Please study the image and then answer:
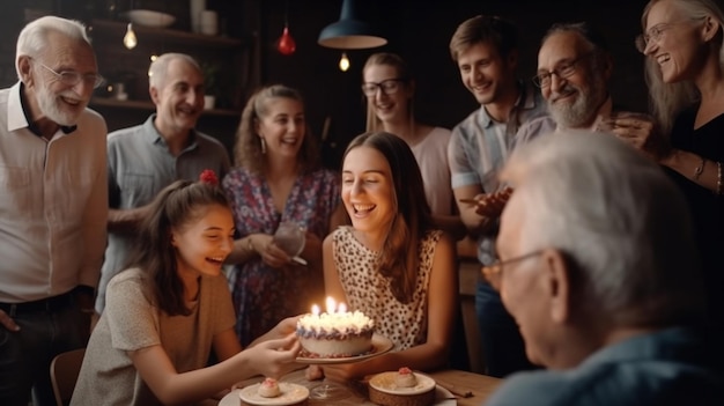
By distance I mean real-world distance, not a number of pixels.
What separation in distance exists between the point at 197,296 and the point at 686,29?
5.98 ft

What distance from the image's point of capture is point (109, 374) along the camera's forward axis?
208 cm

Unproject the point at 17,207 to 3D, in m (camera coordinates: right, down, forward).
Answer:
(-1.25, 0.02, 2.45)

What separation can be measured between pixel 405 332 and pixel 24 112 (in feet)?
5.18

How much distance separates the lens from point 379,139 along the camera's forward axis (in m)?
2.47

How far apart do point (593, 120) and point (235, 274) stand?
1.69 meters

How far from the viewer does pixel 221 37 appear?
494cm

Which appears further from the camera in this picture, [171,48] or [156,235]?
[171,48]

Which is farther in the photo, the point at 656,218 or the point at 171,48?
the point at 171,48

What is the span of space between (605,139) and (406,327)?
1.53 m

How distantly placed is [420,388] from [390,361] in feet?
1.05

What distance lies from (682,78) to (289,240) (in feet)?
5.06

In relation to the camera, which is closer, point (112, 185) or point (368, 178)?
point (368, 178)

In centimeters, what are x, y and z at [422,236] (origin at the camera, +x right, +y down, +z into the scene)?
(23, 12, 250)

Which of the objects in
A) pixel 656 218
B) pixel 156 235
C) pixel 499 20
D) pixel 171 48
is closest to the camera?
pixel 656 218

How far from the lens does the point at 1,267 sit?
2.44 m

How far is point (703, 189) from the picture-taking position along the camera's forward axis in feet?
6.70

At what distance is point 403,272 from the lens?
242 centimetres

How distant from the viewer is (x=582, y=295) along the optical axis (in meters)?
0.94

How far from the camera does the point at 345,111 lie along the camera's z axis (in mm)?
5746

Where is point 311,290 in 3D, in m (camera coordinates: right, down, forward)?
(-0.23, 0.40, 3.07)

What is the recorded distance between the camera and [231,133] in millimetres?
5160

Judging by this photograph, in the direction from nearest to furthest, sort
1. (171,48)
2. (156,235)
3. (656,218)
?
(656,218) → (156,235) → (171,48)
